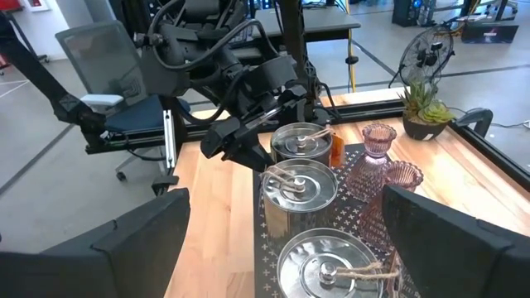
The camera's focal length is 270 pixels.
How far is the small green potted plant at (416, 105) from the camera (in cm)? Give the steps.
Actual size ≈ 13.8 cm
Edge pixels: (405, 88), (437, 135)
Size in pixels = √((437 − 405)² + (135 − 88)²) = 57 px
Depth = focal length × actual size / size in pixels = 270 × 13.8 / 57 = 65.4 cm
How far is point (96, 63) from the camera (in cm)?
181.9
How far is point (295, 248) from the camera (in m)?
0.216
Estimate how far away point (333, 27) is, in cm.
113.1
